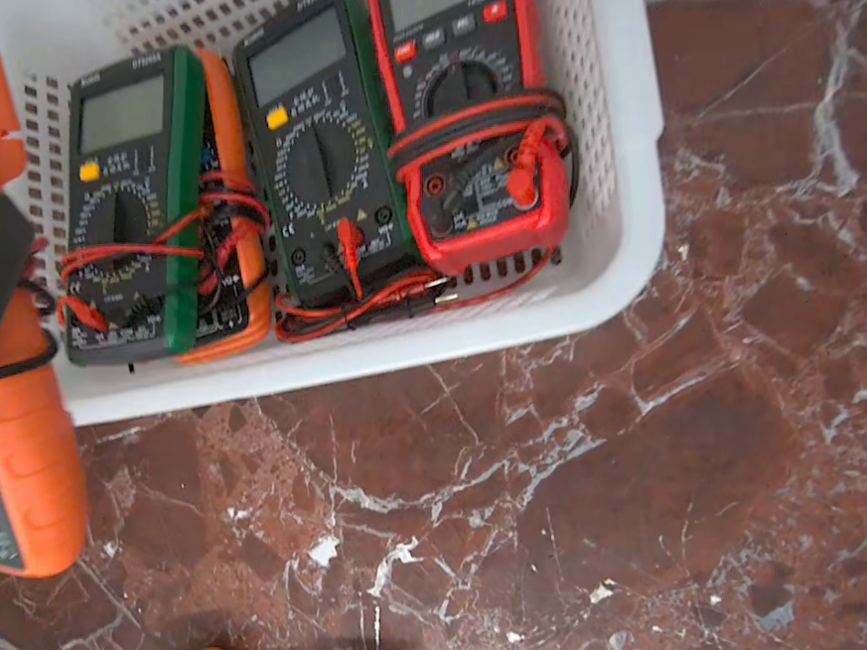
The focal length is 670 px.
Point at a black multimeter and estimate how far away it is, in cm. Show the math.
Location: (303, 59)
Opposite edges: (293, 5), (353, 298)
Span in the image = √((353 − 293)² + (298 − 5)²) = 299 px
Actual span ≈ 17.6 cm
Depth = focal length × actual span ÷ span in the image = 670 × 17.6 ÷ 299 = 39.4 cm
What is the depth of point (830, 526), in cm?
30.2
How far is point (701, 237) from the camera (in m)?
0.332
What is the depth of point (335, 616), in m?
0.403
